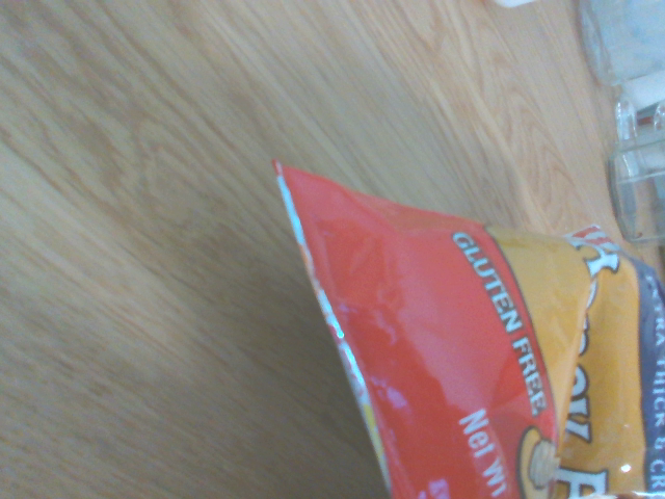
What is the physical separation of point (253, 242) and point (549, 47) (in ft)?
0.730

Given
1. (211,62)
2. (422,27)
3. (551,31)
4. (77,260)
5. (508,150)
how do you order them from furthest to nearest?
(551,31) → (508,150) → (422,27) → (211,62) → (77,260)

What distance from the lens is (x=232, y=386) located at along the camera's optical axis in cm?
10.3

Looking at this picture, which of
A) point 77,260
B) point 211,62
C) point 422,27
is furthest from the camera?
point 422,27

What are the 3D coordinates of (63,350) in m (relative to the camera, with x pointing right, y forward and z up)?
(-0.035, 0.081, -0.014)

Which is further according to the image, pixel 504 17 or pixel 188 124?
pixel 504 17

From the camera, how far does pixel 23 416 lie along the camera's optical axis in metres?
0.076

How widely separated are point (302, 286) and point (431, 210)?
0.198 ft

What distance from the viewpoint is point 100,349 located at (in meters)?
0.085

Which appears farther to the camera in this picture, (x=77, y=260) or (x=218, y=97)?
(x=218, y=97)

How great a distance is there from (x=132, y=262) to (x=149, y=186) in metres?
0.012

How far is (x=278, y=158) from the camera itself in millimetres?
121

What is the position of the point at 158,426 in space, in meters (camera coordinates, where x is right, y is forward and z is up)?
(-0.025, 0.091, -0.026)

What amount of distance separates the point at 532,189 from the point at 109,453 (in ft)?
0.620

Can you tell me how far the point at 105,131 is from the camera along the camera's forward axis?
91 millimetres

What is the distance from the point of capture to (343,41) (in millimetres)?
146

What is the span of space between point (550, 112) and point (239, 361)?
21.0 cm

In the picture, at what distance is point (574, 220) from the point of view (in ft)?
0.892

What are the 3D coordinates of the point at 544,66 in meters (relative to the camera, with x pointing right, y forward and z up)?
(0.091, 0.273, 0.076)

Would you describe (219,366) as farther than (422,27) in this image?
No

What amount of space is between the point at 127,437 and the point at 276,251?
43 millimetres

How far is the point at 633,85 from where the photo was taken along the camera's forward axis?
37.6 centimetres

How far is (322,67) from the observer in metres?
0.137
